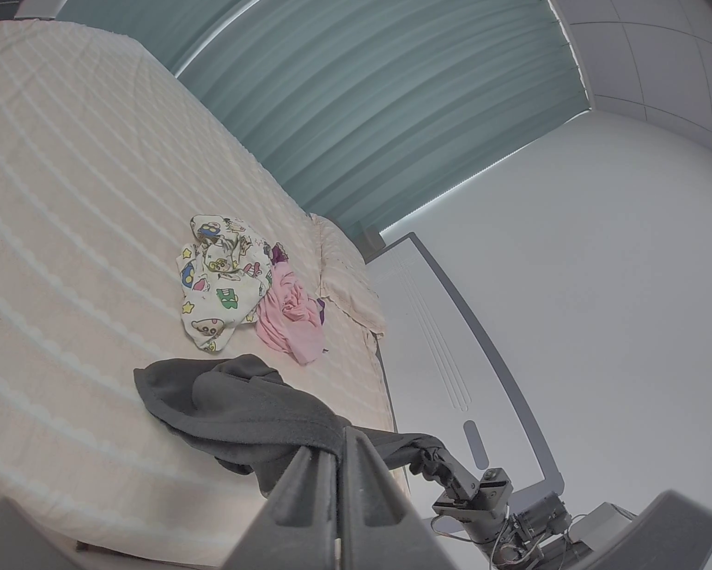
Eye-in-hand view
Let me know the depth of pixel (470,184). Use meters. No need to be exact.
1.61

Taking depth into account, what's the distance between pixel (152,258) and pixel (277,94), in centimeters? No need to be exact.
144

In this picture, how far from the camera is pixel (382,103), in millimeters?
1343

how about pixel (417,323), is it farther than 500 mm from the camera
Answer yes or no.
yes

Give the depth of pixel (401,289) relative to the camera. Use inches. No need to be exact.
49

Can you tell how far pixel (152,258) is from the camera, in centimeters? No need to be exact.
34

